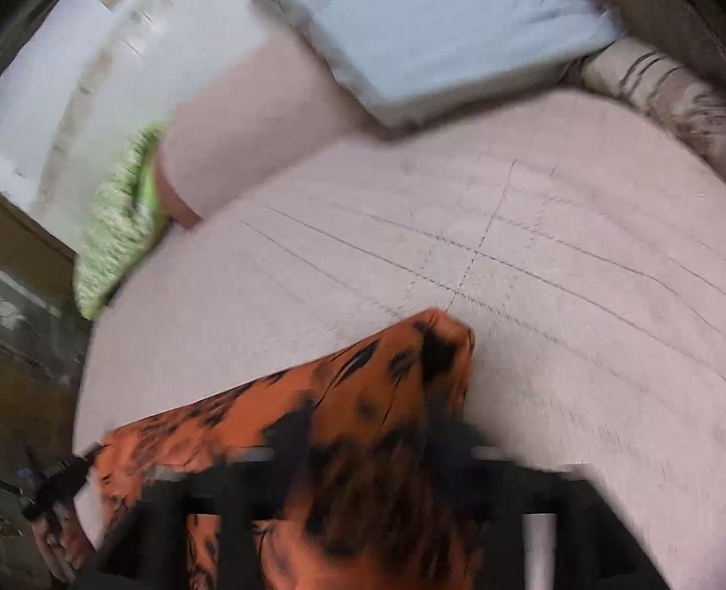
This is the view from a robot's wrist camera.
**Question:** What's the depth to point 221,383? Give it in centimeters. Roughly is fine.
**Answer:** 25

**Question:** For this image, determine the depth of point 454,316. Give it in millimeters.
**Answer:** 177

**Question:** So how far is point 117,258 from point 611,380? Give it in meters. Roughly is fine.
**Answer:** 0.81

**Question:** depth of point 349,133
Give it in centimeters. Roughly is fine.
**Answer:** 40

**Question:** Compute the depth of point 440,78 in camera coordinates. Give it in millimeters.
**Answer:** 220

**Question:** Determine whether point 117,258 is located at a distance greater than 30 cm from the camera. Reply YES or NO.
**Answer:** YES

